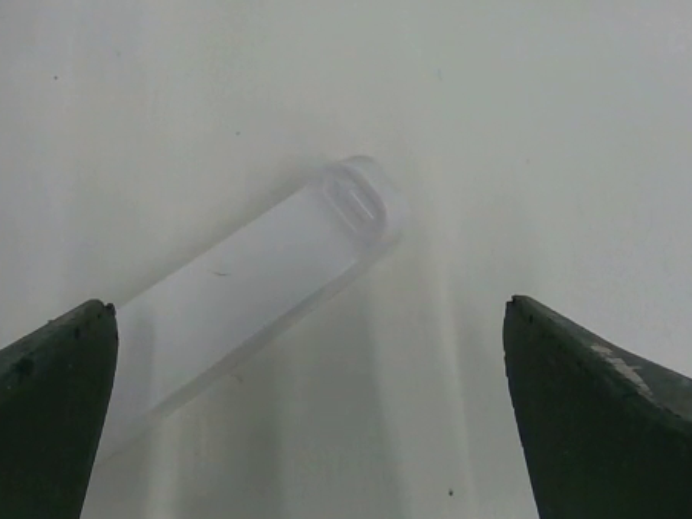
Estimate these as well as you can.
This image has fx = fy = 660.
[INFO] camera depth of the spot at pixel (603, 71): 0.256m
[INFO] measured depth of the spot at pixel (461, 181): 0.232m
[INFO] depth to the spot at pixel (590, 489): 0.105m
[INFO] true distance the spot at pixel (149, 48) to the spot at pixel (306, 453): 0.152m
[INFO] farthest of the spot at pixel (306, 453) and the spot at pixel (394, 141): the spot at pixel (394, 141)
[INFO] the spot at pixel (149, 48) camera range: 0.235m
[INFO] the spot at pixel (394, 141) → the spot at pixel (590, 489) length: 0.151m
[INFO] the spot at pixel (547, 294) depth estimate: 0.221m
